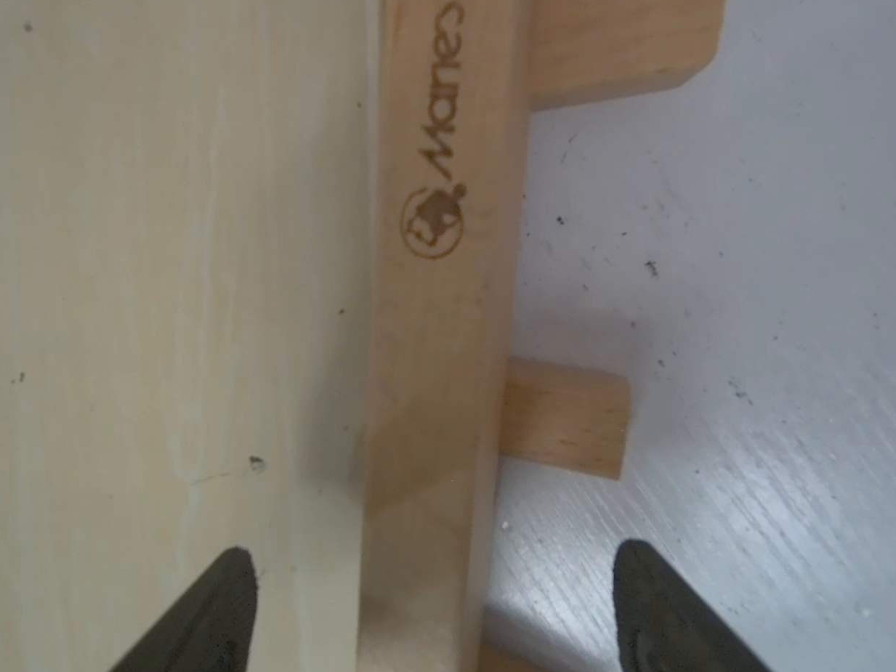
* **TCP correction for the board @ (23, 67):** 125 millimetres left / 78 millimetres up
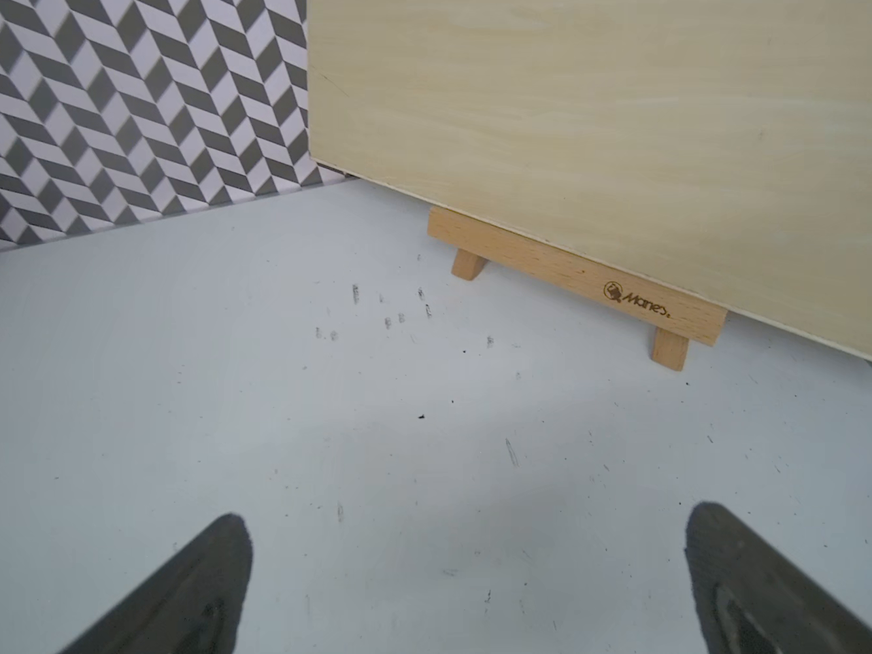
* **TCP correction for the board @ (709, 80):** 130 millimetres right / 75 millimetres up
